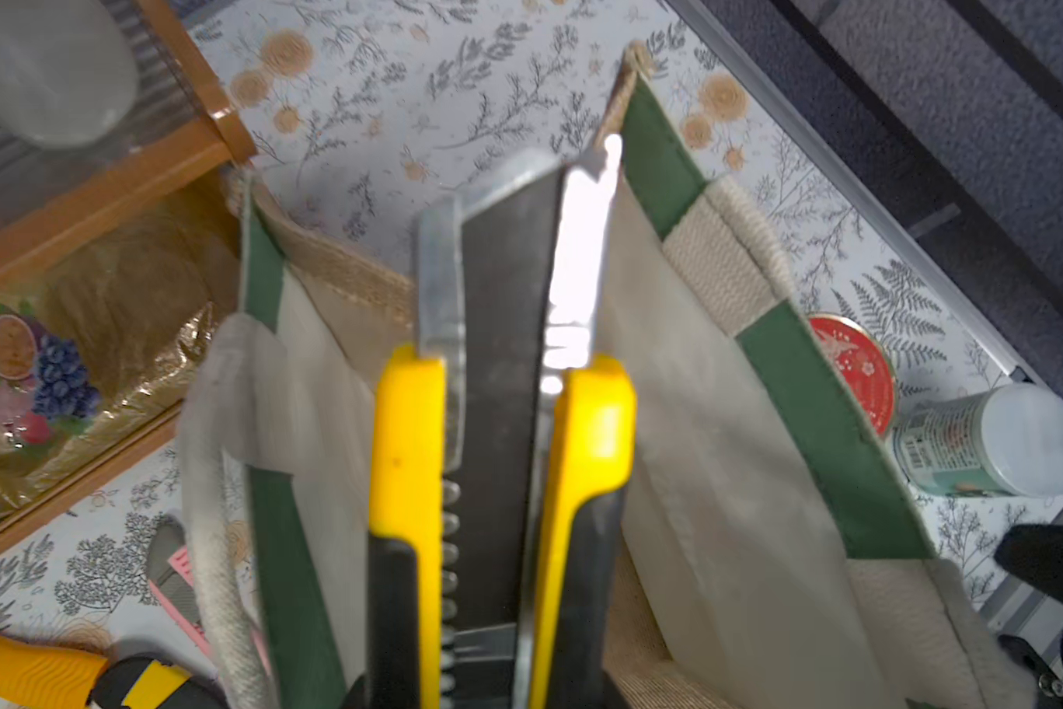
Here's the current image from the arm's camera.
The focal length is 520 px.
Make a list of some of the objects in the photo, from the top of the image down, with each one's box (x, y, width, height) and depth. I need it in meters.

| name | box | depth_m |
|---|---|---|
| red lid can | [809, 314, 87, 122] | 0.374 |
| pink gray utility knife | [146, 522, 124, 150] | 0.332 |

